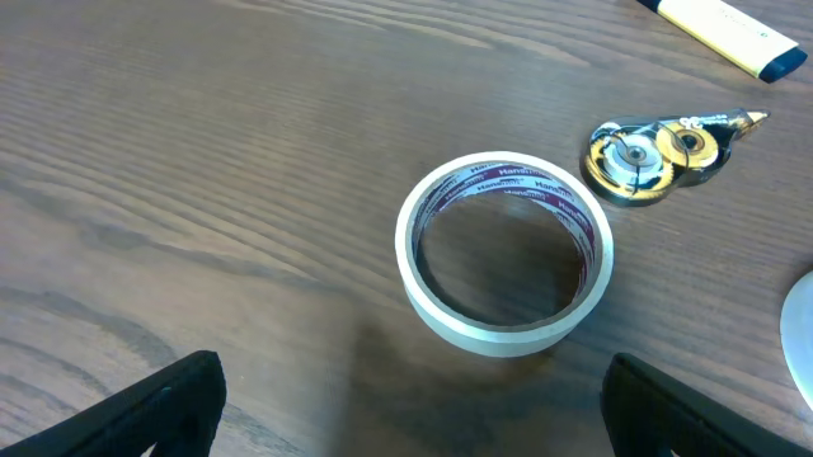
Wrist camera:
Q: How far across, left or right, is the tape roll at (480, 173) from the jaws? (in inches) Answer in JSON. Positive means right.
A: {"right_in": 1.4}
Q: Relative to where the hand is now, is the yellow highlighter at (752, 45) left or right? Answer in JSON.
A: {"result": "right"}
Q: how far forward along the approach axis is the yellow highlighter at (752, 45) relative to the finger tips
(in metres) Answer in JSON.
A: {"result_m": 0.183}
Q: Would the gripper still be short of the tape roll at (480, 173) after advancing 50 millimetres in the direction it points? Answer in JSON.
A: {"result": true}
